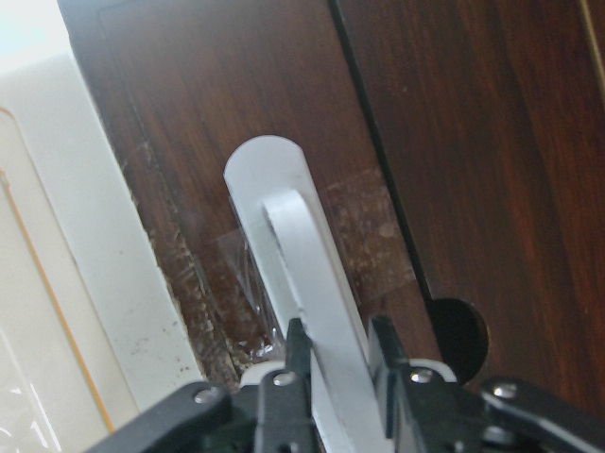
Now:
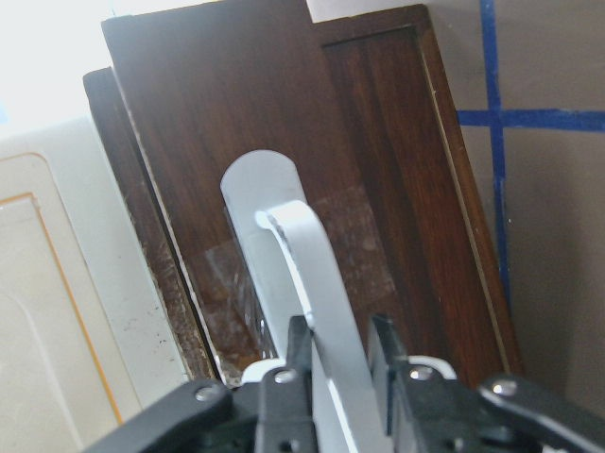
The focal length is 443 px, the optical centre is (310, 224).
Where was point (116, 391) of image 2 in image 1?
hidden
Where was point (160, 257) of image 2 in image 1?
[174, 253]
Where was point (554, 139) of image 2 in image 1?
out of view
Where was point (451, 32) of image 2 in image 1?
out of view
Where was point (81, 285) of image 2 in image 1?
[70, 292]
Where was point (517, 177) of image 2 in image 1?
out of view
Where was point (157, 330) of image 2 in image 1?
[176, 354]
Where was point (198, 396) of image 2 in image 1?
on the gripper
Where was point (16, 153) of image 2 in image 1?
out of view
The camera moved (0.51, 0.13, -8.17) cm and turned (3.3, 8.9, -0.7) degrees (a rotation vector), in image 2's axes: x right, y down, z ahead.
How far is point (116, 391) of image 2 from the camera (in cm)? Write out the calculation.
Match in image 1: hidden, so can't triangulate
Estimated depth ≈ 23.2 cm
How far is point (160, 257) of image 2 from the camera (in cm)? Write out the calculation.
Match in image 1: (174, 253)
Lens distortion: small
With the camera's turn undone = (174, 253) rotated by (-3.3, -8.9, 0.7) degrees = (93, 279)
Shift in x = 93 - 160 = -67 px
Pixels from centre = 93 - 310 = -217 px
Depth = (focal length × move right - pixels from centre × move ahead) / shift = (443 × 0.51 - (-217) × (-8.17)) / (-67) = (225.93 - 1772.89) / (-67) = -1546.96 / (-67) = 23.1 cm
